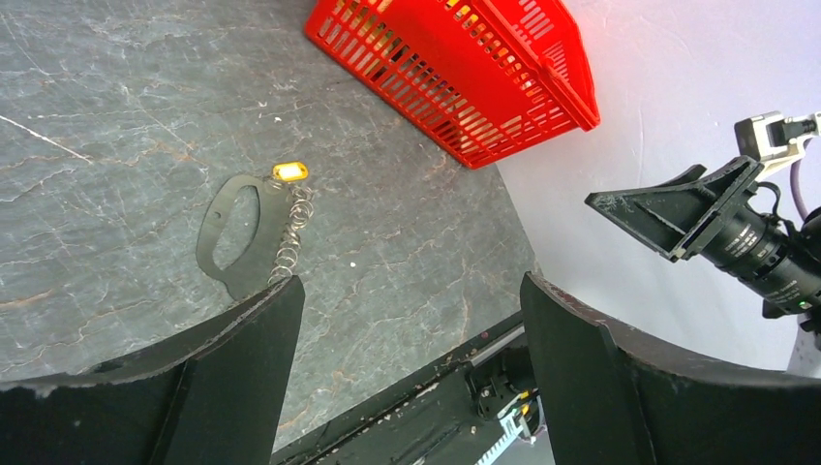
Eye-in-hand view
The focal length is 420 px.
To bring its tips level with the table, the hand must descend 292 mm.
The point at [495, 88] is 159 mm above the table.
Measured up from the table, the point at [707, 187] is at 354 mm.
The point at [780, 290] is 364 mm above the table.
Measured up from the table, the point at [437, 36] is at 153 mm.
